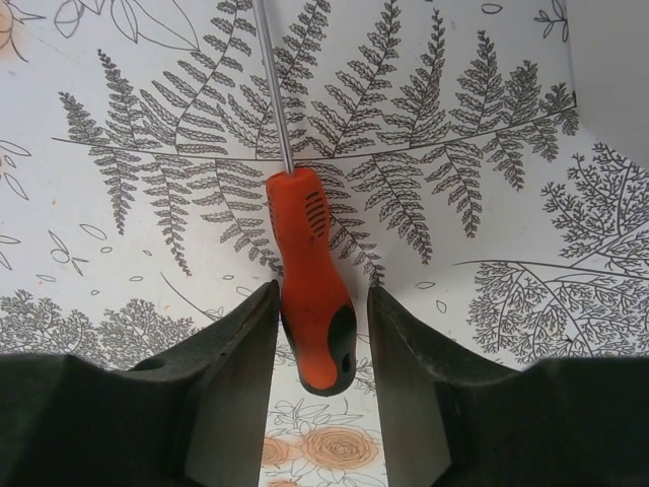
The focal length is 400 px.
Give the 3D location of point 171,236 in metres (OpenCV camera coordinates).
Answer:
(-0.056, -0.002, 0.143)

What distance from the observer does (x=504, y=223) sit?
130mm

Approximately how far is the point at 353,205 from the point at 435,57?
49 millimetres

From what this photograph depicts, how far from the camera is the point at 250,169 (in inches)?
5.01

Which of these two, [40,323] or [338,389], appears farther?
[40,323]

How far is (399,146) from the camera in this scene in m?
0.12

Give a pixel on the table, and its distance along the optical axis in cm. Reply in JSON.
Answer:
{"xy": [487, 183], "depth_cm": 12.3}

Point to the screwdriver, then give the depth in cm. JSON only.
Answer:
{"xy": [312, 325], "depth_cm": 13.0}

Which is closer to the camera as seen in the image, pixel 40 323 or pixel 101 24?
pixel 101 24

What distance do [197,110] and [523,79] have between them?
0.09 metres

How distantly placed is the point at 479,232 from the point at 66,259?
15.3 cm

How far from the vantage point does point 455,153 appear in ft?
0.39

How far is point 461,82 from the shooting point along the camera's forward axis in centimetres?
10.8

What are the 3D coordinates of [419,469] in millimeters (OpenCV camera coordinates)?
(17, 42, 73)

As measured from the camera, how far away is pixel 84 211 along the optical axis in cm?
14.1

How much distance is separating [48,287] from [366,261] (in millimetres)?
130

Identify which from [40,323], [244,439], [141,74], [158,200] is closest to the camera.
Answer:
[244,439]

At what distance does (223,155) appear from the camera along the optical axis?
125 mm

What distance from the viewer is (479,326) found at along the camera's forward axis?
0.15 metres
